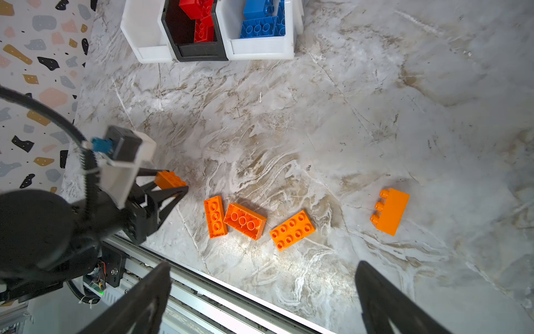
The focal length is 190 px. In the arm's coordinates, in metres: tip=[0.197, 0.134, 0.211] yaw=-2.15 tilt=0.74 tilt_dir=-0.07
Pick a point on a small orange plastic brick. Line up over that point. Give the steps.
Small orange plastic brick: at (392, 205)
Going straight down, the gripper lands at: (316, 222)
Gap right in the image ≈ 0.090 m
Gap up in the image ≈ 0.024 m
Image right, in the arm's axes = (cos(yaw), sin(yaw)) = (cos(-2.15), sin(-2.15)) = (-0.547, -0.837)
Image up, in the arm's axes = (-sin(yaw), cos(yaw)) = (0.837, -0.547)
Move = gap right · image right + gap up · image up = 0.090 · (-0.547, -0.837) + 0.024 · (0.837, -0.547) = (-0.029, -0.088) m
Target = tip + move = (0.197, 0.134) + (-0.029, -0.088) = (0.168, 0.046) m
Length of the move = √((-0.029)² + (-0.088)²) = 0.093 m
Lined up to begin with (within 0.02 m)? 0.093 ≥ 0.02, so no
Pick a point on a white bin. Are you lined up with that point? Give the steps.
White bin: at (260, 48)
Going straight down, the gripper lands at: (316, 222)
Gap right in the image ≈ -0.065 m
Gap up in the image ≈ 0.254 m
Image right, in the arm's axes = (cos(yaw), sin(yaw)) = (cos(-2.15), sin(-2.15)) = (-0.547, -0.837)
Image up, in the arm's axes = (-sin(yaw), cos(yaw)) = (0.837, -0.547)
Move = gap right · image right + gap up · image up = -0.065 · (-0.547, -0.837) + 0.254 · (0.837, -0.547) = (0.248, -0.085) m
Target = tip + move = (0.197, 0.134) + (0.248, -0.085) = (0.445, 0.049) m
Length of the move = √(0.248² + (-0.085)²) = 0.262 m
Lined up (within 0.02 m)? 0.262 ≥ 0.02, so no
